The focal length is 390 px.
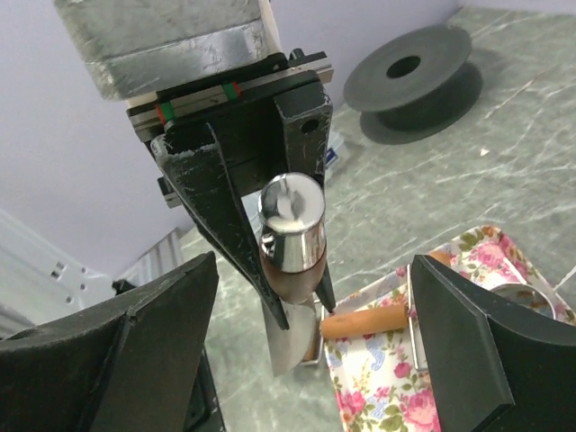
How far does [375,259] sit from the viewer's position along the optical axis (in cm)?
45.3

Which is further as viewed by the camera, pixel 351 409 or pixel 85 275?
pixel 85 275

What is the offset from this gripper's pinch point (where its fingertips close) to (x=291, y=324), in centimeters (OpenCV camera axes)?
(-0.9, 4.1, 6.6)

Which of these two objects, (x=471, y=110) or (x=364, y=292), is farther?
(x=471, y=110)

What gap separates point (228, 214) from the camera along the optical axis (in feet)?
0.549

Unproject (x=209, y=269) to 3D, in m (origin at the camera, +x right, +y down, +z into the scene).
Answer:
(-0.027, 0.019, 0.142)

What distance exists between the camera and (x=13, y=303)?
1.236 ft

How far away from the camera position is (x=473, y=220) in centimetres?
40.8

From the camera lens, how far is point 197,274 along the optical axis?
5.16 inches

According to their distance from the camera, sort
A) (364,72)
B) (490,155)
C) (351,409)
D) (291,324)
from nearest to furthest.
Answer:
1. (291,324)
2. (351,409)
3. (490,155)
4. (364,72)

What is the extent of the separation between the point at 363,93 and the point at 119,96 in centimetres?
53.4

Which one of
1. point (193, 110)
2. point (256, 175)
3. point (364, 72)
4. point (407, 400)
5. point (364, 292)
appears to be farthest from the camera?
point (364, 72)

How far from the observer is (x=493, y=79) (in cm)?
53.3

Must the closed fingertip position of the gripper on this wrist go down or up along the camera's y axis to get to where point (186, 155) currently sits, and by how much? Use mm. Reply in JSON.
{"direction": "up", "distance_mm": 39}

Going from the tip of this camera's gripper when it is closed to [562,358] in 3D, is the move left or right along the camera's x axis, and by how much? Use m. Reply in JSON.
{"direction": "right", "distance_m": 0.026}

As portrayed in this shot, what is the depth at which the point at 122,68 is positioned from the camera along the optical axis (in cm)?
8.9

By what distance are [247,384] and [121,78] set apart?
1.374ft

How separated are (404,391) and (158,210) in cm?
55.1

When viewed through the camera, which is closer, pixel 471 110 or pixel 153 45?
pixel 153 45

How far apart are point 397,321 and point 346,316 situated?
0.179 feet

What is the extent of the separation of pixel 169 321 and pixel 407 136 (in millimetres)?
515

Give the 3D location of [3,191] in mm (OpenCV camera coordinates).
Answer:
(-428, -38, 636)

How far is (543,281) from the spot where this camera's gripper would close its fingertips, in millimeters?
268

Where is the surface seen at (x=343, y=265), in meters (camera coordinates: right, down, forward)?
(0.069, 0.061, 0.476)

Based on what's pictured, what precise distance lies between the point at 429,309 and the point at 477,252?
0.303m

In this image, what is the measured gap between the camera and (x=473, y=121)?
1.650 feet

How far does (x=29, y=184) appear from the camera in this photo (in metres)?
0.644
